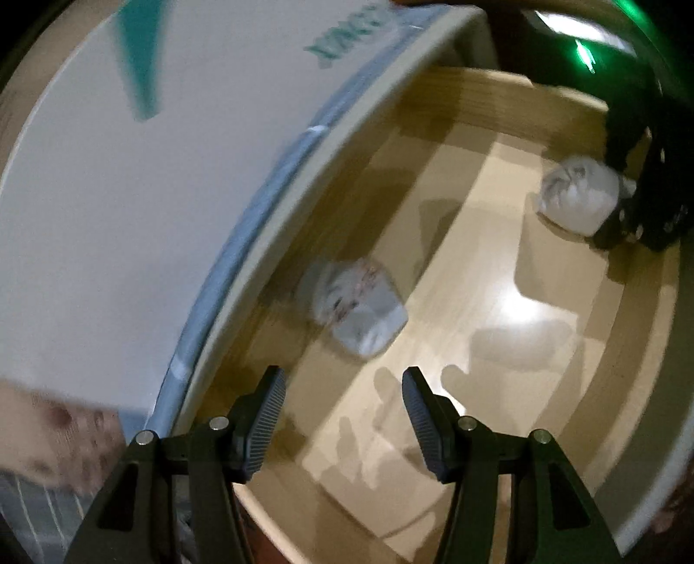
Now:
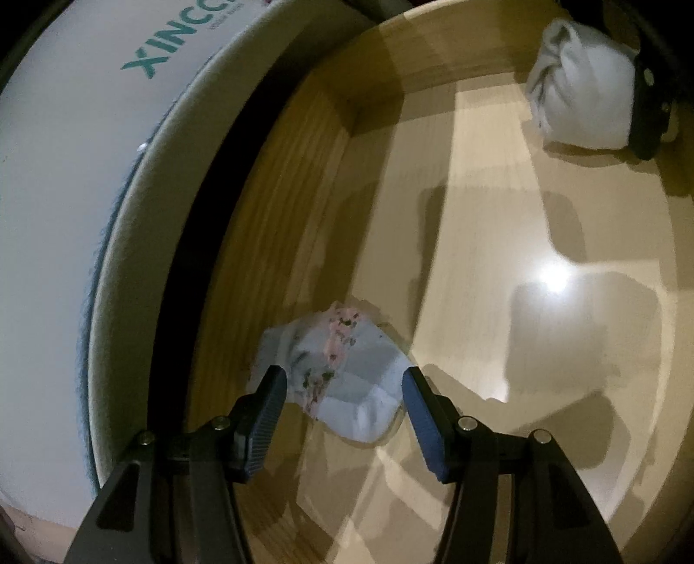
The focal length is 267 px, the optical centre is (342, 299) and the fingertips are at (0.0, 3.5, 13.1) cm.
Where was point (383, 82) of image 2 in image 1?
[444, 105]
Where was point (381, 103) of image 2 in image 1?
[433, 118]
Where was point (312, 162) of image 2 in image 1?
[368, 146]
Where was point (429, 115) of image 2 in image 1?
[468, 149]
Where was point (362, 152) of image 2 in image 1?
[405, 150]
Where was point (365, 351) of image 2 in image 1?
[378, 296]
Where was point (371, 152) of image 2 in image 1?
[412, 152]
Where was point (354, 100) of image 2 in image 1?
[413, 106]
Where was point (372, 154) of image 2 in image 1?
[415, 156]
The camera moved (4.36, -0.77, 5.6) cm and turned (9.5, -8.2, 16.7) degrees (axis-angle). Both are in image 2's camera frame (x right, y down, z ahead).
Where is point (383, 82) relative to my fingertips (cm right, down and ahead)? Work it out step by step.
Same point in image 1: (444, 105)
Lens distortion: too large to triangulate
Depth by eye ≈ 18.5 cm
Right of the camera ≈ 3.8 cm
Down from the camera ≈ -20.2 cm
Offset = (right, down, depth) − fingertips = (3.8, -20.2, 18.5) − (0.0, 3.5, 13.1) = (3.8, -23.7, 5.4) cm
Would the fingertips close on that exact spot? no
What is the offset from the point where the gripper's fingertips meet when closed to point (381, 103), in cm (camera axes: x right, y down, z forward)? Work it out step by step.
Same point in image 1: (433, 118)
Lens distortion: too large to triangulate
Depth by eye ≈ 20.1 cm
Right of the camera ≈ 3.7 cm
Down from the camera ≈ -18.6 cm
Offset = (right, down, depth) − fingertips = (3.7, -18.6, 20.1) − (0.0, 3.5, 13.1) = (3.7, -22.1, 7.0) cm
Would the fingertips close on that exact spot? no
